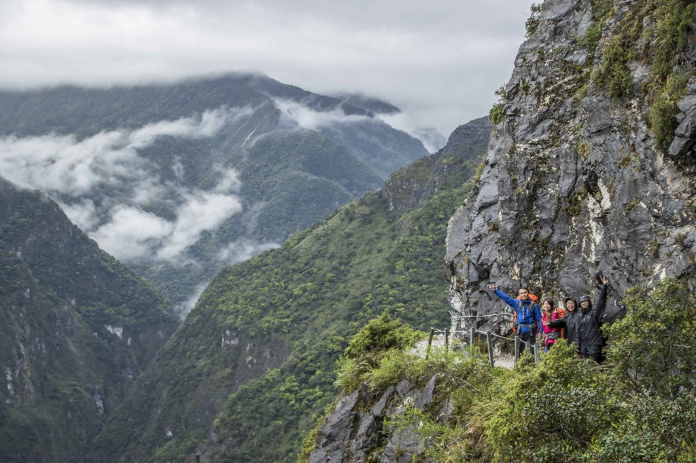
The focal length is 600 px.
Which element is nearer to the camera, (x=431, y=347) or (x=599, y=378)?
(x=599, y=378)

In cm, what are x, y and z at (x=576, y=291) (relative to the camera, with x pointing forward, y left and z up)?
(1422, -538, -142)

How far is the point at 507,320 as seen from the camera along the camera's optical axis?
1700 cm

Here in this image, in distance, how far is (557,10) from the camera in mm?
19531

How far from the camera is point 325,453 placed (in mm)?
15930

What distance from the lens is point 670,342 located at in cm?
808

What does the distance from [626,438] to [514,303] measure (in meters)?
7.34

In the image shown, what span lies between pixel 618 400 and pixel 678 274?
4125 mm

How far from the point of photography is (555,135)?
650 inches

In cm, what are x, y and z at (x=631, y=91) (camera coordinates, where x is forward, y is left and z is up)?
(1395, -654, 324)

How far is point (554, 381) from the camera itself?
812cm

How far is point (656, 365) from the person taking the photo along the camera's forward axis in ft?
26.7

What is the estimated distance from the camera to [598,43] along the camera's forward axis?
53.6 feet

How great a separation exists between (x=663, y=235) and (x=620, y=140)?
283cm

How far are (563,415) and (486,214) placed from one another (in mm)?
11288

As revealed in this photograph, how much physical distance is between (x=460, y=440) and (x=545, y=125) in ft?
31.6

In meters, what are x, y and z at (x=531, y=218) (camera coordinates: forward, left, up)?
(16.34, -4.97, 0.36)

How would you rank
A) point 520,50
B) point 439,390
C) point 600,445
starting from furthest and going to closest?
point 520,50 > point 439,390 > point 600,445

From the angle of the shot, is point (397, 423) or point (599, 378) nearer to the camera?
point (599, 378)

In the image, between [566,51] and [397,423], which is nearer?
[397,423]

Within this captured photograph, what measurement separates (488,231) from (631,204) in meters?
5.71

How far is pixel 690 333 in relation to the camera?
7.98m

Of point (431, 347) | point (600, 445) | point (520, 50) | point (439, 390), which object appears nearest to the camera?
point (600, 445)
